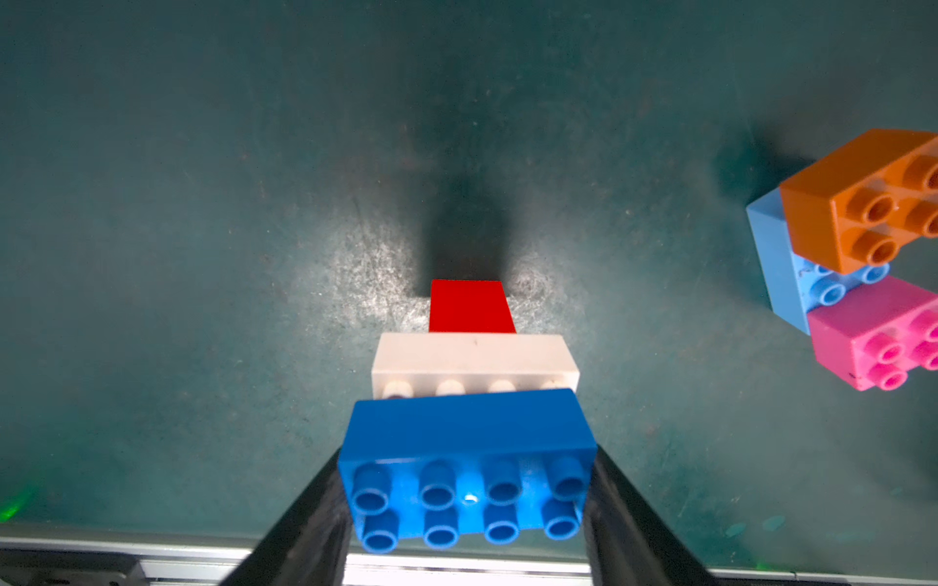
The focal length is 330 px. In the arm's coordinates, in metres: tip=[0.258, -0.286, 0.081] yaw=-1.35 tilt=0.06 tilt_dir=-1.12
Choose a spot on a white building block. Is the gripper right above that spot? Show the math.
White building block: pixel (472, 359)
Going straight down, the gripper lands at: (466, 472)
Gap right in the picture: about 0.003 m
Gap up in the picture: about 0.024 m
Picture right, in the arm's axes = (cos(yaw), sin(yaw)) = (cos(-1.35), sin(-1.35)) = (0.219, -0.976)
Picture up, in the arm's axes = (-sin(yaw), cos(yaw)) = (0.976, 0.219)
Move = gap right * picture right + gap up * picture up = 0.003 * (0.219, -0.976) + 0.024 * (0.976, 0.219) = (0.024, 0.002) m
New position = tip + move = (0.258, -0.286) + (0.024, 0.002) = (0.282, -0.284) m
Distance to move = sqrt(0.024^2 + 0.002^2) = 0.024 m
Lined up (within 0.02 m)? 0.024 >= 0.02, so no
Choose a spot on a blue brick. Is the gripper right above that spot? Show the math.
Blue brick: pixel (467, 430)
Going straight down, the gripper lands at: (466, 472)
Gap right in the picture: about 0.000 m
Gap up in the picture: about 0.023 m
Picture right, in the arm's axes = (cos(yaw), sin(yaw)) = (cos(-1.35), sin(-1.35)) = (0.219, -0.976)
Picture up, in the arm's axes = (-sin(yaw), cos(yaw)) = (0.976, 0.219)
Move = gap right * picture right + gap up * picture up = 0.000 * (0.219, -0.976) + 0.023 * (0.976, 0.219) = (0.022, 0.005) m
New position = tip + move = (0.258, -0.286) + (0.022, 0.005) = (0.280, -0.281) m
Distance to move = sqrt(0.022^2 + 0.005^2) = 0.023 m
Lined up (within 0.02 m)? 0.023 >= 0.02, so no
